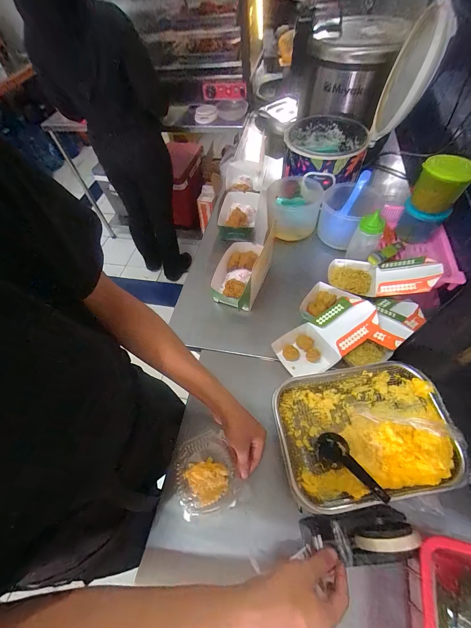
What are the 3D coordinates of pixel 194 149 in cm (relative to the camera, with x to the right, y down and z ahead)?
(-24.4, -97.4, 154.7)

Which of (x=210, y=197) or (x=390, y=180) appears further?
(x=210, y=197)

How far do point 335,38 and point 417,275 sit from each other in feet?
2.205

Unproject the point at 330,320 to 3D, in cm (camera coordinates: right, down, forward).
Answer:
(22.1, 1.6, 61.1)

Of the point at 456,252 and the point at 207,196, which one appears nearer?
the point at 456,252

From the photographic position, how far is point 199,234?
1895 mm

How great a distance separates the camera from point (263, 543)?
0.444 meters

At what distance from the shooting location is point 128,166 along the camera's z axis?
1.380m

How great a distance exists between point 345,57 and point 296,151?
0.300m

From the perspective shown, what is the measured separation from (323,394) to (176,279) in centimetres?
144.8

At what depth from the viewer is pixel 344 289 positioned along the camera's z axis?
686mm

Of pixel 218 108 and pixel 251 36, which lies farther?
pixel 218 108

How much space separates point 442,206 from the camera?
2.272 feet

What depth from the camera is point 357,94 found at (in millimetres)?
849

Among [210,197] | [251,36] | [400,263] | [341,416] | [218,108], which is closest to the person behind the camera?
[341,416]

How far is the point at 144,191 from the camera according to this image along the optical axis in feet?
4.775

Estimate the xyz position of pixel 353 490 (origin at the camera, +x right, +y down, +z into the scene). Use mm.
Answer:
(193, 290, 429)

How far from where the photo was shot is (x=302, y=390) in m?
0.531

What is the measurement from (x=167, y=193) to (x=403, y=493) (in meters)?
1.517

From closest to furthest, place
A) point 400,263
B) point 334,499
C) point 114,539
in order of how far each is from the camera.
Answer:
point 114,539 < point 334,499 < point 400,263

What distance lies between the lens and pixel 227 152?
151.8 cm

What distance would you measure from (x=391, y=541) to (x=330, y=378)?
0.814 feet

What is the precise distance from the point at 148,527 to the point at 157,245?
5.020ft
